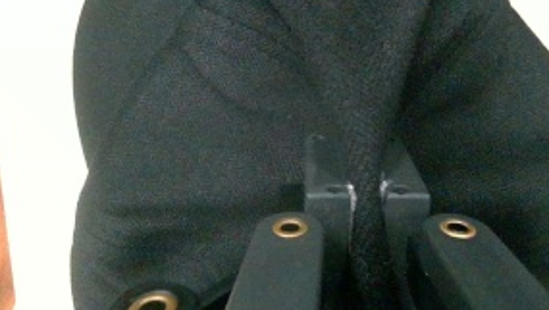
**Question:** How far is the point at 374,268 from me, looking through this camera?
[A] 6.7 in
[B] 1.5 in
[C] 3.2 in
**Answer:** C

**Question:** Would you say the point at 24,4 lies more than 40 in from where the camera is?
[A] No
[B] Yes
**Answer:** A

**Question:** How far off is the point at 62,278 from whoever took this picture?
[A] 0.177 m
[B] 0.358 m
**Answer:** B

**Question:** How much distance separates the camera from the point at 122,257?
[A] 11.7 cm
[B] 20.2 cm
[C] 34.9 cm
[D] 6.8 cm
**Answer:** A

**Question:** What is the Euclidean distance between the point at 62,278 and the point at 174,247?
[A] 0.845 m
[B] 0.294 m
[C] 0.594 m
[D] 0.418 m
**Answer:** B

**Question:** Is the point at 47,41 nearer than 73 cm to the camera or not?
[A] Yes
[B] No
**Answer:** A

